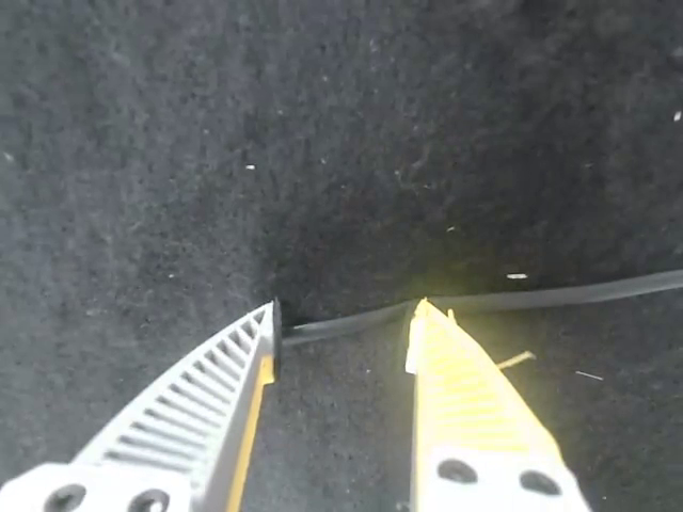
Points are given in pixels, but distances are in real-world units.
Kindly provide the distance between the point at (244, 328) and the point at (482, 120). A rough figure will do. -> Looks like 3 in.
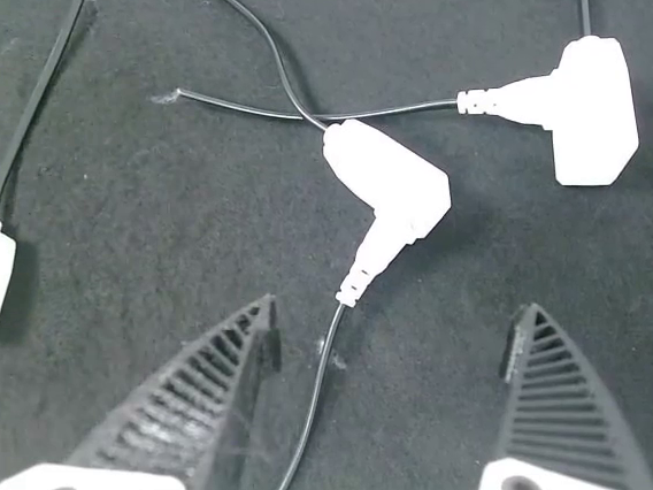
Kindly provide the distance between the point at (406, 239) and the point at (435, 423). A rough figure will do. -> Looks like 3 in.
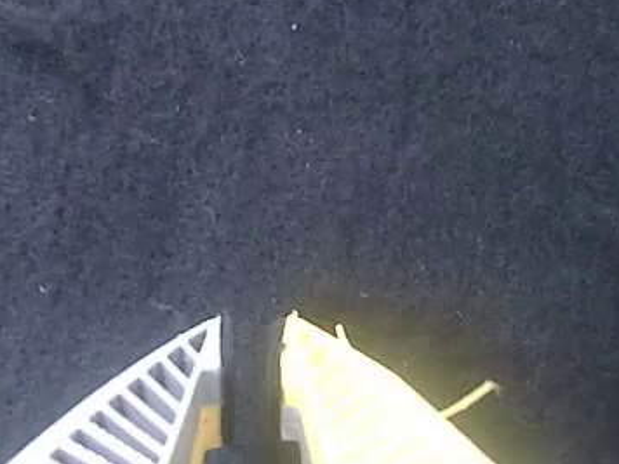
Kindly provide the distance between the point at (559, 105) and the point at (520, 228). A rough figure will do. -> Looks like 1 in.
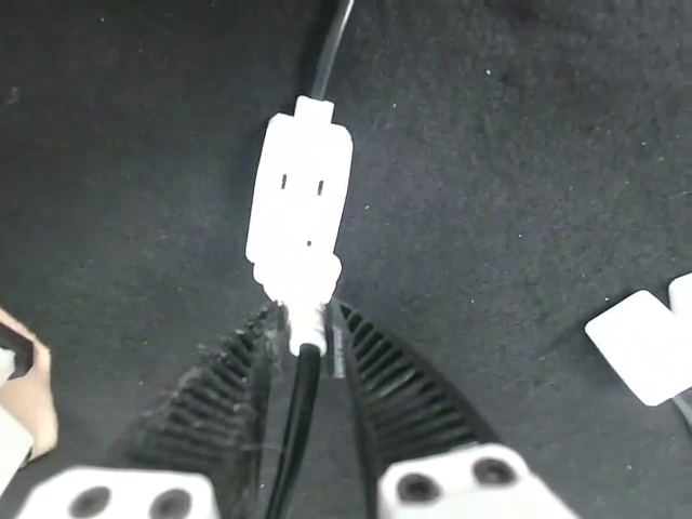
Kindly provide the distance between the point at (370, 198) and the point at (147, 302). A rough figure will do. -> Looks like 4 in.
